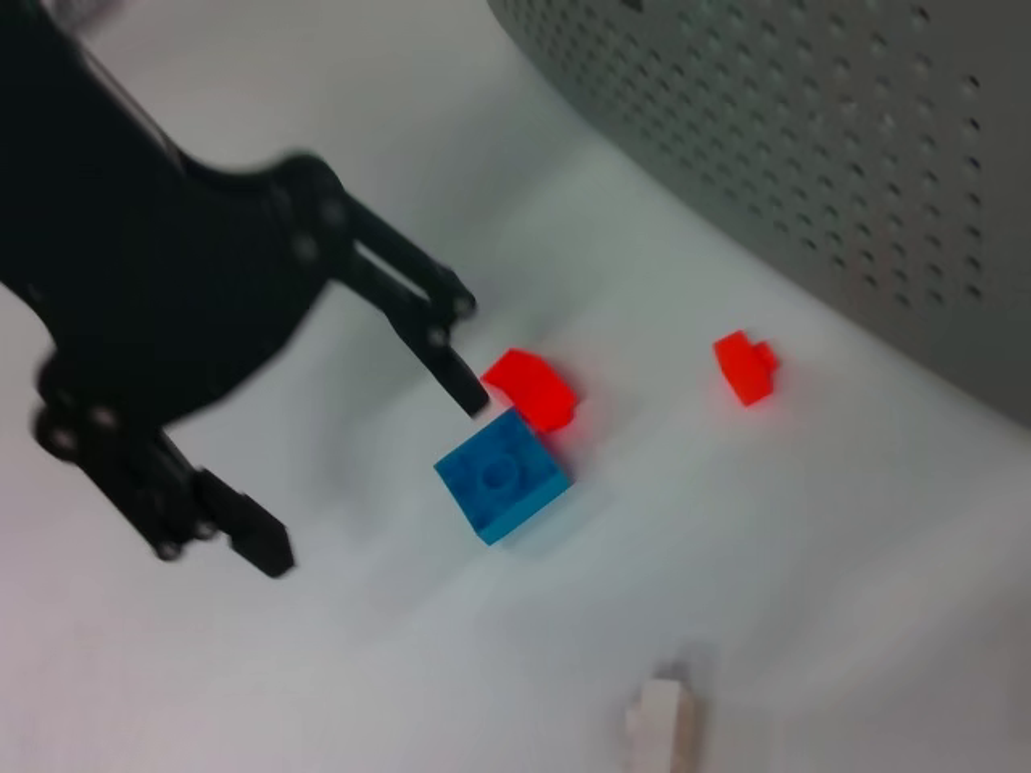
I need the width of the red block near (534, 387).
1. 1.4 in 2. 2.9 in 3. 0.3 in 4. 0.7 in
4
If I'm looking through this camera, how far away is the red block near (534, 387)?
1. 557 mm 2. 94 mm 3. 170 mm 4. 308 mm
4
